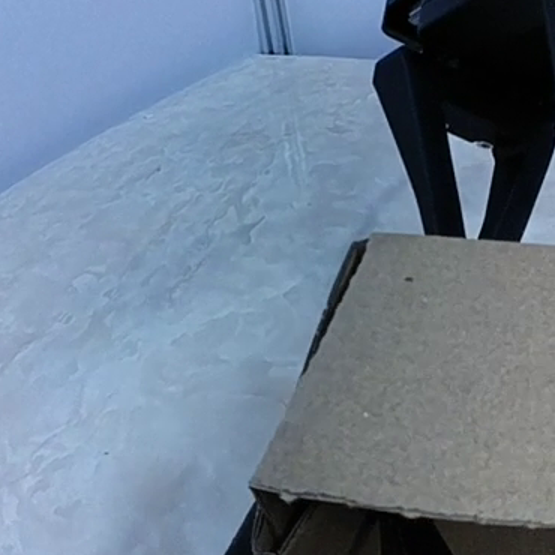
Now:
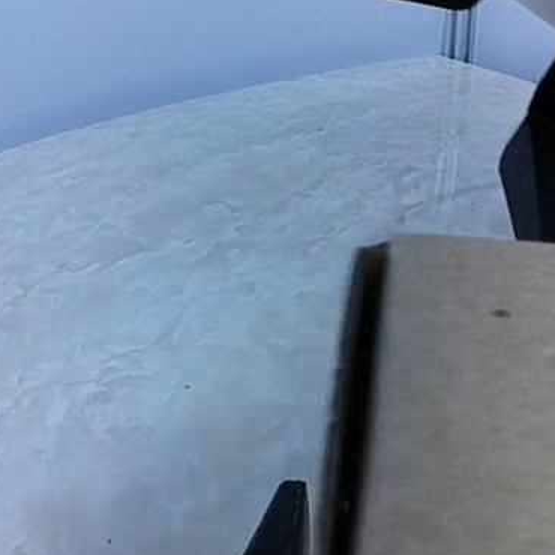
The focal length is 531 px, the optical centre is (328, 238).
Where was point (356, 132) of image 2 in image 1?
[192, 162]
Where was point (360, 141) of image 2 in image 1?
[197, 171]
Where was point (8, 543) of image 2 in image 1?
out of view
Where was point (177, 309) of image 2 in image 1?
[77, 386]
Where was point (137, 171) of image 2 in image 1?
[6, 263]
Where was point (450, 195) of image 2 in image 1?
[288, 202]
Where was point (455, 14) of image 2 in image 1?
[264, 9]
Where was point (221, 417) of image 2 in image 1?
[141, 471]
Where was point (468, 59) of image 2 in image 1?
[287, 50]
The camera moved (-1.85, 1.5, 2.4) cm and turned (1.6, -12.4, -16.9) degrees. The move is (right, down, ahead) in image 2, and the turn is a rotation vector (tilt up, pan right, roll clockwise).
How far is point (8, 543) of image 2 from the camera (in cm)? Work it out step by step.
In image 1: out of view, so can't triangulate
Estimated depth: about 11.4 cm
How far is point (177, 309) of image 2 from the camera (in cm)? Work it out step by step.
In image 1: (77, 386)
Lens distortion: too large to triangulate
Estimated depth: about 20.8 cm
